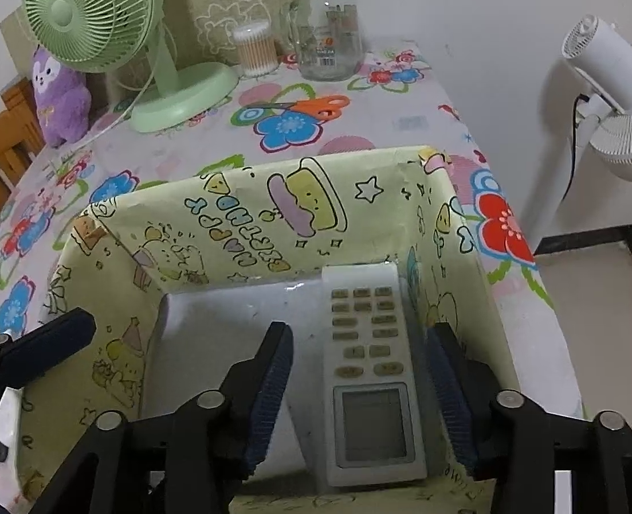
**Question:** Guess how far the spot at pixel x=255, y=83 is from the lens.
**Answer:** 441mm

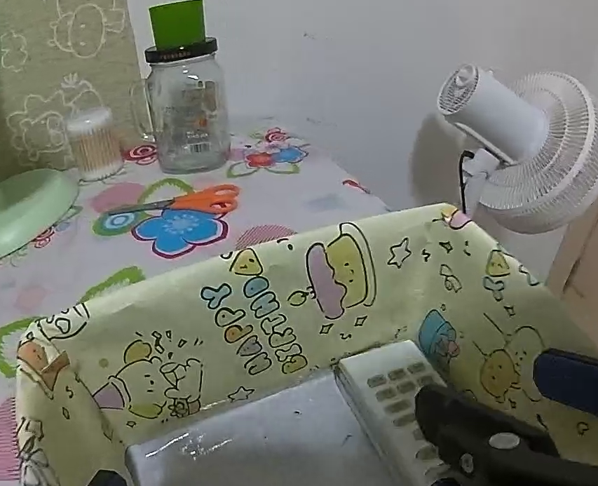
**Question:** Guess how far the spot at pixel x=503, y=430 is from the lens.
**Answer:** 88mm

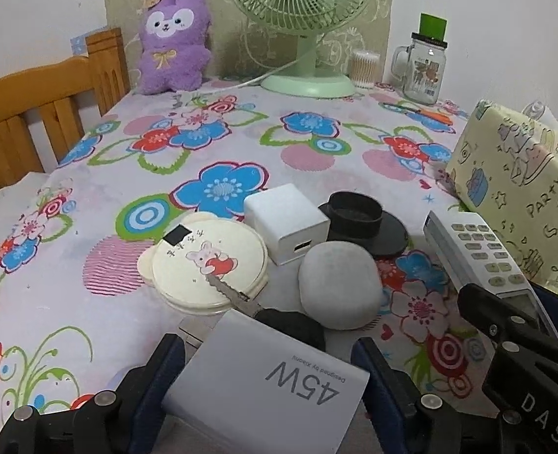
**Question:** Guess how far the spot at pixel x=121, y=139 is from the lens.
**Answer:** 332mm

